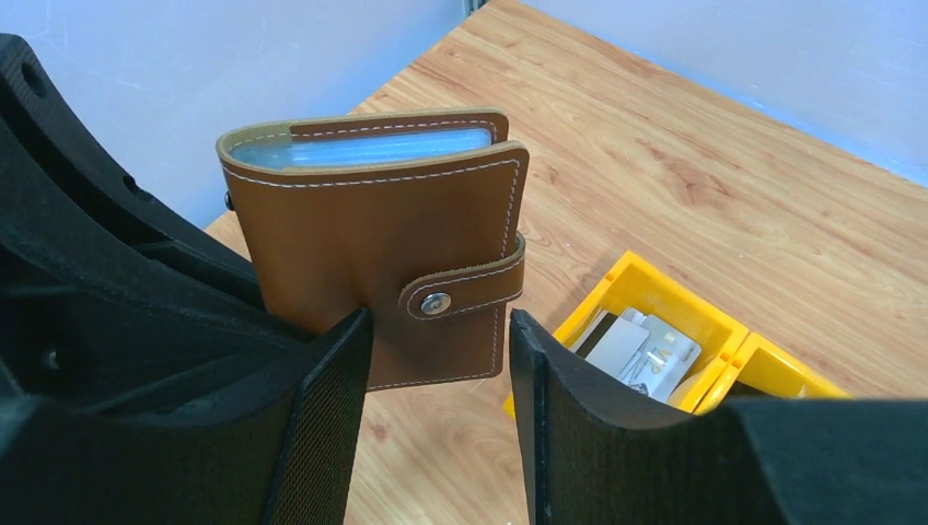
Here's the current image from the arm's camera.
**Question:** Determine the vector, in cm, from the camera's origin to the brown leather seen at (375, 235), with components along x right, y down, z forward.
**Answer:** (-2.2, -0.6, 12.3)

